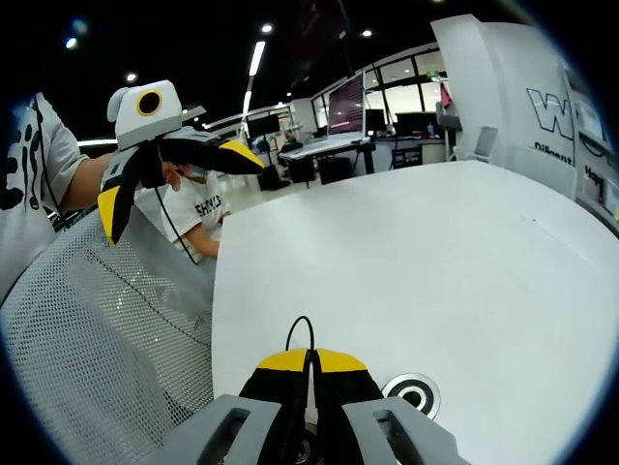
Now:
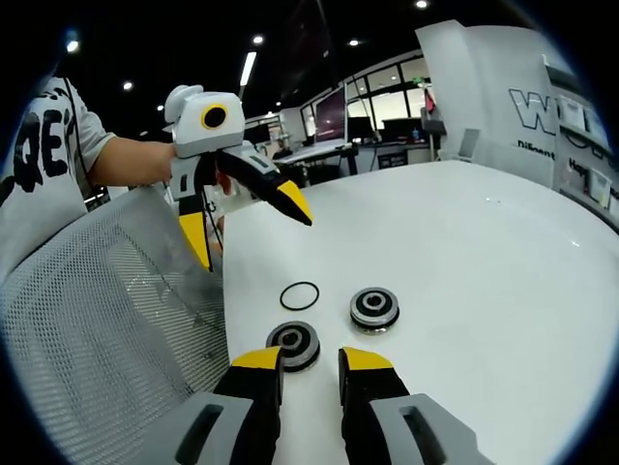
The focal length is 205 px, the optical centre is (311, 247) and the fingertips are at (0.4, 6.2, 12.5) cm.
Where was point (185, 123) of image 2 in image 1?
[122, 113]
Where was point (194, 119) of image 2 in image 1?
[130, 108]
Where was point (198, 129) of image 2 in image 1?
[135, 117]
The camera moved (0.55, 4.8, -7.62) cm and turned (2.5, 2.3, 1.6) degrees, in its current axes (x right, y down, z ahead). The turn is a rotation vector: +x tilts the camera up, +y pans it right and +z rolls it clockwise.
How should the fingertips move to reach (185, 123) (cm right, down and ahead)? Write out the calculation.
In image 1: (122, 113)
Lens distortion: too large to triangulate
Depth by eye ~ 14.2 cm
Right of the camera ~ -12.1 cm
Down from the camera ~ -11.8 cm
From the fingertips = (right, down, depth) - fingertips = (-12.1, -11.8, 14.2) - (0.4, 6.2, 12.5) = (-12.5, -18.0, 1.7) cm
Would the fingertips close on that exact spot? no
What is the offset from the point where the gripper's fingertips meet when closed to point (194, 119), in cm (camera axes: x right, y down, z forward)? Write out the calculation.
In image 1: (130, 108)
Lens distortion: too large to triangulate
Depth by eye ~ 14.5 cm
Right of the camera ~ -11.2 cm
Down from the camera ~ -12.2 cm
From the fingertips = (right, down, depth) - fingertips = (-11.2, -12.2, 14.5) - (0.4, 6.2, 12.5) = (-11.6, -18.4, 2.0) cm
Would the fingertips close on that exact spot? no
